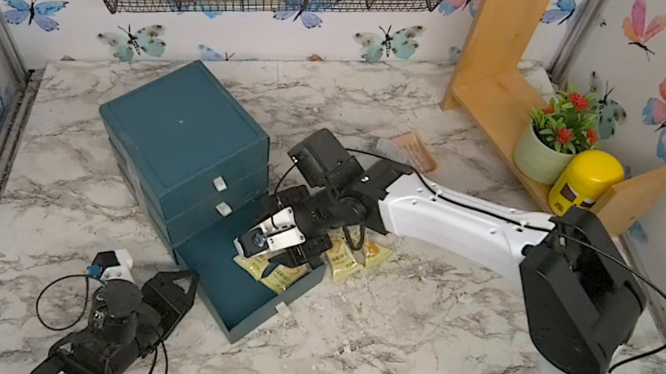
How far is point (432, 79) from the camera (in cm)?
121.0
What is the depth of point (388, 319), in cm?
89.2
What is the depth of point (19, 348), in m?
0.863
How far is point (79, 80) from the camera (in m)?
1.216
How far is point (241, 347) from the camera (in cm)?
86.5
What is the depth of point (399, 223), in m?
0.627
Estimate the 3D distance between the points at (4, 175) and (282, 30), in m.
0.627
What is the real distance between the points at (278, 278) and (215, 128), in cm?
27.0
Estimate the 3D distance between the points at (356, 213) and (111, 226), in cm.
52.0
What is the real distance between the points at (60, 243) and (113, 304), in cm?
37.1
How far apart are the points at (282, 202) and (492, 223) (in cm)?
31.5
